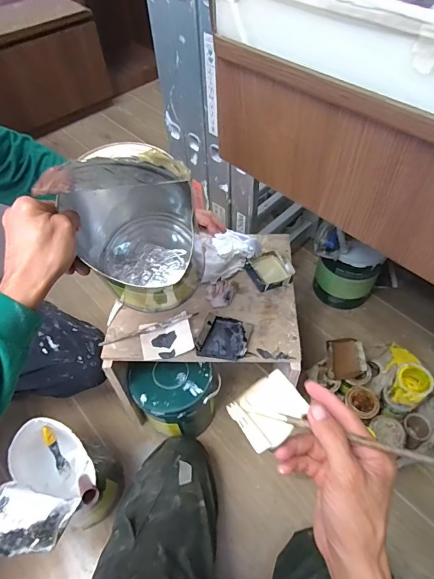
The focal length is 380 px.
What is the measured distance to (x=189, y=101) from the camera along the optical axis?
2.395 ft

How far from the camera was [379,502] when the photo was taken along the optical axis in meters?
0.296

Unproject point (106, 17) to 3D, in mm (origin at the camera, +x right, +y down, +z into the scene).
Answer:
(-449, -1103, 1537)

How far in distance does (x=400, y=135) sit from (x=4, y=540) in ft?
2.472

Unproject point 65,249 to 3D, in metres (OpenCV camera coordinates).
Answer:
(-0.153, -0.041, 0.383)

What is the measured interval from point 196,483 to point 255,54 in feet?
2.224

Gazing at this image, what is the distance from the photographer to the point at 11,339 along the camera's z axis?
352 millimetres

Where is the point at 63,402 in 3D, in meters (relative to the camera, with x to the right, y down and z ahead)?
(-0.388, 0.284, 0.956)

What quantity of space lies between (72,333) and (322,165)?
0.540 metres

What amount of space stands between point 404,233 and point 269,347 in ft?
1.063

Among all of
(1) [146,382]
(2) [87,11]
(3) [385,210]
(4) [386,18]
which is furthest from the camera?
(2) [87,11]

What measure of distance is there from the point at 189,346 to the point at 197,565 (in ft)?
1.121

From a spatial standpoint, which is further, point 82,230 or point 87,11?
point 87,11

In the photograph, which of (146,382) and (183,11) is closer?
(183,11)

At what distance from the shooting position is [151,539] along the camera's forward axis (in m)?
0.560

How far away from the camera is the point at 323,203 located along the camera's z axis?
469 mm

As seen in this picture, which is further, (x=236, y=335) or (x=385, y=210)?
(x=236, y=335)

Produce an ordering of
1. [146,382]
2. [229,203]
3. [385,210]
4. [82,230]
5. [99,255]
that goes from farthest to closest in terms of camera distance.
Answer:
1. [229,203]
2. [146,382]
3. [99,255]
4. [82,230]
5. [385,210]

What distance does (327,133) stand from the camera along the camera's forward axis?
0.405 meters

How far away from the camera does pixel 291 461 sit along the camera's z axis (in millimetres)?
352

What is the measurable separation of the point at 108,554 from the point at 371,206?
0.610 m

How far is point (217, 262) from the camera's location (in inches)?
29.60

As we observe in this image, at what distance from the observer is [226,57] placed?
436 millimetres
